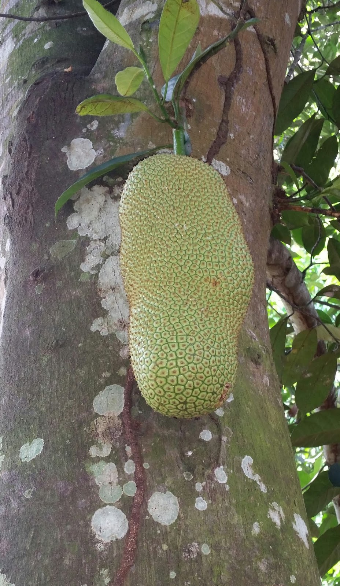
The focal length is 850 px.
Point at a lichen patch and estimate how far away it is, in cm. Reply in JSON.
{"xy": [163, 507], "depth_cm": 93.9}
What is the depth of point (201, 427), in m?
1.005
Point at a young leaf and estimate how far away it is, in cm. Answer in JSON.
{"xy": [99, 174], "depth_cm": 112.8}
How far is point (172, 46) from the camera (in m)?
1.116
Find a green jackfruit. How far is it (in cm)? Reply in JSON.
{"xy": [183, 283], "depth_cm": 97.9}
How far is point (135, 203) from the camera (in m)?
1.048
